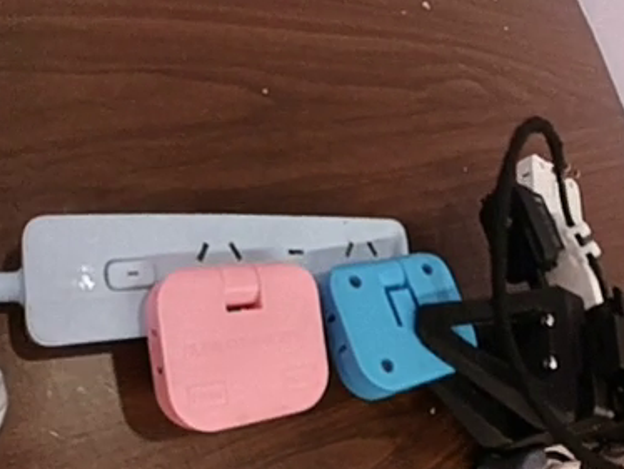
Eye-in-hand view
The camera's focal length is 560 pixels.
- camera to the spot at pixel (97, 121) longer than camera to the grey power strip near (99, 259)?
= yes
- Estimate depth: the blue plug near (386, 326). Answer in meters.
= 0.220
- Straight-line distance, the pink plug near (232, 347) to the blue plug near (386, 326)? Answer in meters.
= 0.066
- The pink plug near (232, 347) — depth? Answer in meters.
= 0.184
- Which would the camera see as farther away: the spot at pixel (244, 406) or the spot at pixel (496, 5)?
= spot at pixel (496, 5)
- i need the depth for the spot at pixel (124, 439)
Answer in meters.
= 0.199
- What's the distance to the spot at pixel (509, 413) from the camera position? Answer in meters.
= 0.238
